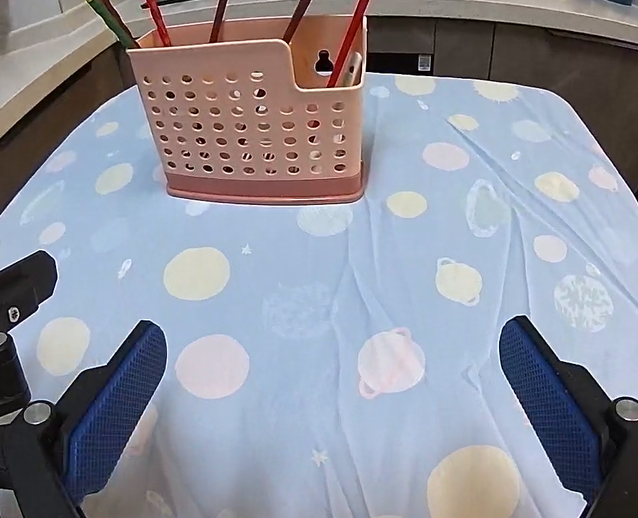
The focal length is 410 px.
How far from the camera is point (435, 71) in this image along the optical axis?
753 millimetres

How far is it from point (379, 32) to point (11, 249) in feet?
2.323

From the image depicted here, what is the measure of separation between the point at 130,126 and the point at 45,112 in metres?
0.277

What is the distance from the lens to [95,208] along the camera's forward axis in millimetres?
368

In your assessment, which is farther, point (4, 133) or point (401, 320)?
point (4, 133)

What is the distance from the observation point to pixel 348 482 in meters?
0.202

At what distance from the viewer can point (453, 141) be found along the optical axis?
40.4 cm

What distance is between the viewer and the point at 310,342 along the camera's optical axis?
26.4 centimetres

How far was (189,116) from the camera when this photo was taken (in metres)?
0.305

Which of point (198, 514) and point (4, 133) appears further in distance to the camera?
point (4, 133)

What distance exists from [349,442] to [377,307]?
0.316 ft

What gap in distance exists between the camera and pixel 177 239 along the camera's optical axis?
13.15 inches

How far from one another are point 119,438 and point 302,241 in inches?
9.70

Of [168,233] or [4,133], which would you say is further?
[4,133]

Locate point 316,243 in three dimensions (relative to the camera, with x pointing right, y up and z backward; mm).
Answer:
(-2, 12, -321)

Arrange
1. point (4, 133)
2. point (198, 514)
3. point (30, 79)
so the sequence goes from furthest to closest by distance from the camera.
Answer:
point (30, 79) → point (4, 133) → point (198, 514)

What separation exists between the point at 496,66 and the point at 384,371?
72.9 cm

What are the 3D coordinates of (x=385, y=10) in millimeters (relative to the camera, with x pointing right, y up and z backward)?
(120, 454, -656)

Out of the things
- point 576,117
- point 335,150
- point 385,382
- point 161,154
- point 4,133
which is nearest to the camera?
point 385,382

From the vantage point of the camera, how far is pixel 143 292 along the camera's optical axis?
29.7 cm

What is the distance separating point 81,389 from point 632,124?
1.108m

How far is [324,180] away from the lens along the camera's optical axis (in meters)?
0.341

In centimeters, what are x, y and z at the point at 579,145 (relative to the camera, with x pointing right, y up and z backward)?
(29.8, 12.3, -39.3)
